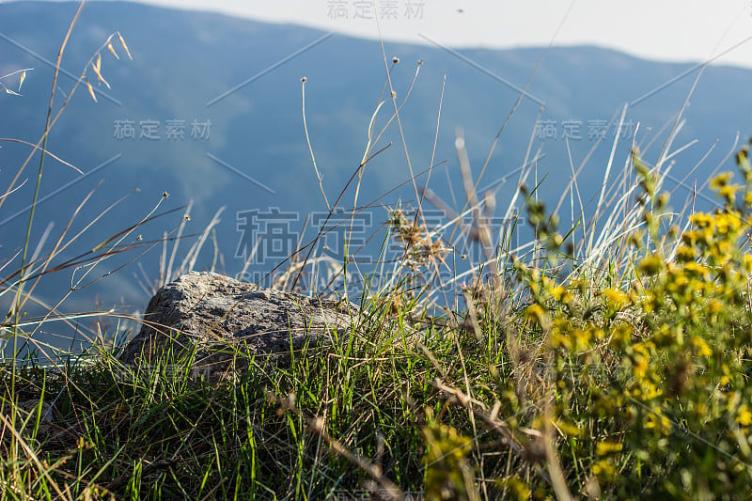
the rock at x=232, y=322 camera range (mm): 1251
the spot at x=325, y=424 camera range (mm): 1030
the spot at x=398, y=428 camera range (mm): 1025
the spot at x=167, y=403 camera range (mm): 1106
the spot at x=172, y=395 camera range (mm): 1122
